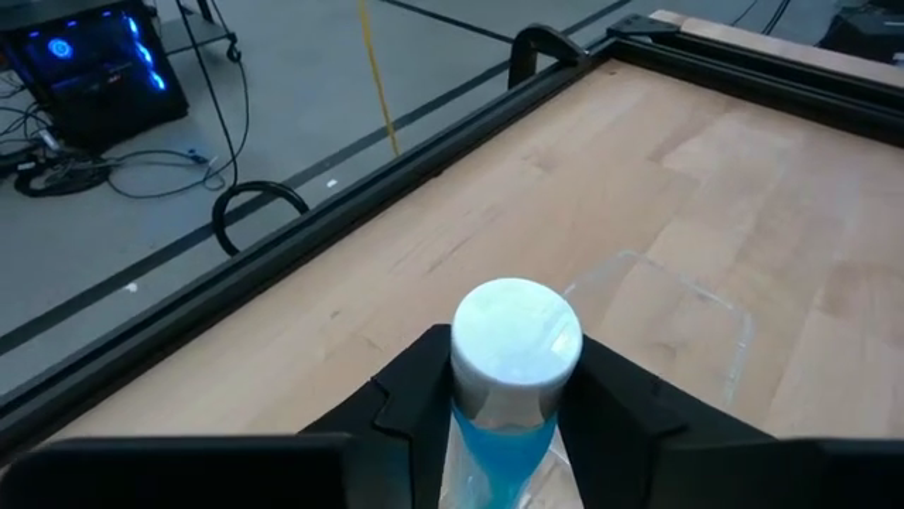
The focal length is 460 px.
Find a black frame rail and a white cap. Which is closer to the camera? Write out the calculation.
Black frame rail: at (849, 103), depth ≈ 39.3 cm
White cap: at (516, 325), depth ≈ 8.6 cm
Depths: 8.6 < 39.3
Closer to the camera: white cap
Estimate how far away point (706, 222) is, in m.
0.32
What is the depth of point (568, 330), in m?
0.09
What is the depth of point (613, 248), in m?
0.30
